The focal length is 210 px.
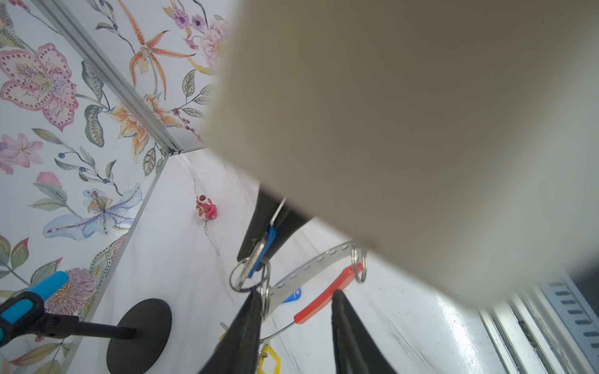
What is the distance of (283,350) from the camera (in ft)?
1.07

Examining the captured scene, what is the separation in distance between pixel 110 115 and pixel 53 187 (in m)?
0.23

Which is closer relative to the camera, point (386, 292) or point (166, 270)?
point (386, 292)

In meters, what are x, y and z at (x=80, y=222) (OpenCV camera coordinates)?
(-0.511, 0.091, 0.496)

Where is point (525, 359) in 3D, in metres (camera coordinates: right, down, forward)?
(0.289, 0.209, 0.264)

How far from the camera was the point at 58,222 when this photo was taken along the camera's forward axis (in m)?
0.46

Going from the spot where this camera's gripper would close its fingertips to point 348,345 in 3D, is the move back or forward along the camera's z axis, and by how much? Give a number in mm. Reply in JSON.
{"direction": "back", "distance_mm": 27}

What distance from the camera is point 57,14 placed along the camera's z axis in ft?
1.59

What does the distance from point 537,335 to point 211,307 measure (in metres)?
0.49

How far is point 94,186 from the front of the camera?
0.54 meters

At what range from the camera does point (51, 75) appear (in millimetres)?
478

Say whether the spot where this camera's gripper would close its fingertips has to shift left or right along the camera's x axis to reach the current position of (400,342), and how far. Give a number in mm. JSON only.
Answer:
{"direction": "right", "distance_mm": 151}

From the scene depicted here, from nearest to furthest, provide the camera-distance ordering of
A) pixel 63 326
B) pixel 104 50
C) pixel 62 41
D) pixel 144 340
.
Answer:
pixel 63 326, pixel 144 340, pixel 62 41, pixel 104 50

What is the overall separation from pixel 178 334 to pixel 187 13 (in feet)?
2.15

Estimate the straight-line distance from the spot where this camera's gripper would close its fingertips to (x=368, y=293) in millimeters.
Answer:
304

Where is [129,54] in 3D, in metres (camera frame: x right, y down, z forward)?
(-0.452, -0.323, 0.569)

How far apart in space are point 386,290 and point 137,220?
65.8cm

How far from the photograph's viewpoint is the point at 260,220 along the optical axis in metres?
0.10

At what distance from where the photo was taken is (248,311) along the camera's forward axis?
0.08m

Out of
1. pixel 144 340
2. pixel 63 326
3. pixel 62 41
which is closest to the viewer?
pixel 63 326

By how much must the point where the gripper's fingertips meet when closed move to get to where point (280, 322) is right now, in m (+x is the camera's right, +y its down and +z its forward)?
(-0.026, 0.169, 0.258)

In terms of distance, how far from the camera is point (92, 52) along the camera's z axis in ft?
1.78

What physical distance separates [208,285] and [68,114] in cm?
51.4

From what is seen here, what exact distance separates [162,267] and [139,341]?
5.11 inches

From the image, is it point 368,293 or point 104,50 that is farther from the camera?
point 104,50

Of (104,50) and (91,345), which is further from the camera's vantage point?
(104,50)

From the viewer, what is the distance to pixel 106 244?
21.25 inches
